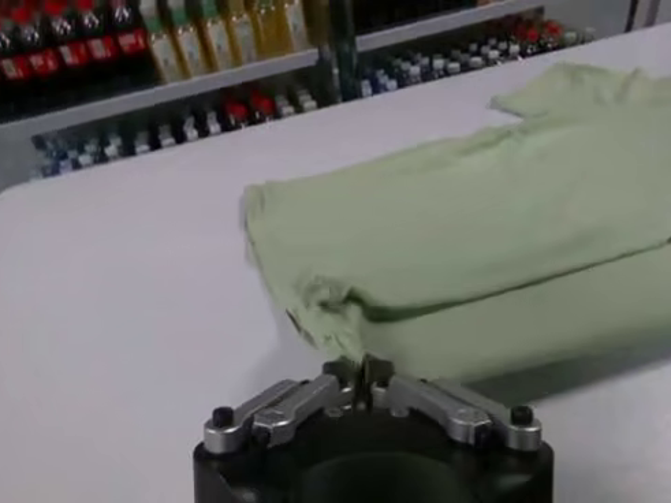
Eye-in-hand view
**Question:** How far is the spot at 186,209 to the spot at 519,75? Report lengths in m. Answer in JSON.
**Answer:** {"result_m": 0.496}

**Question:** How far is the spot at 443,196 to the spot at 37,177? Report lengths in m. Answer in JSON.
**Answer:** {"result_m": 1.292}

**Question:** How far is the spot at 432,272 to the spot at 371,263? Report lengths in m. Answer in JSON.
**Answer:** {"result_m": 0.049}

